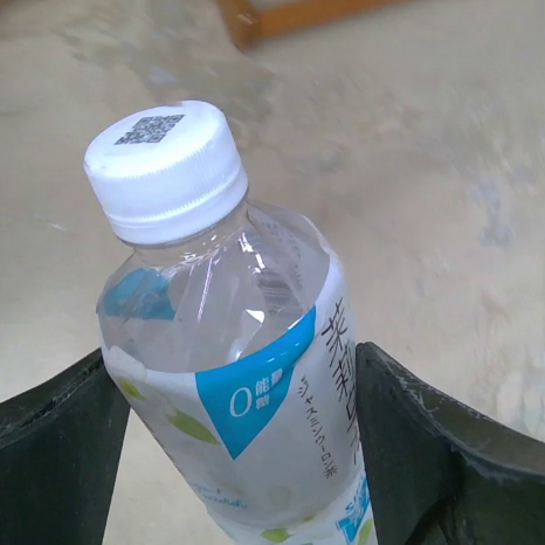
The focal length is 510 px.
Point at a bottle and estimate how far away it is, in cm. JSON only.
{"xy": [229, 333], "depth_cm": 10.3}
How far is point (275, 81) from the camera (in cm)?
40.6
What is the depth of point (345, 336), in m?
0.121
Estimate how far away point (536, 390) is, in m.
0.426
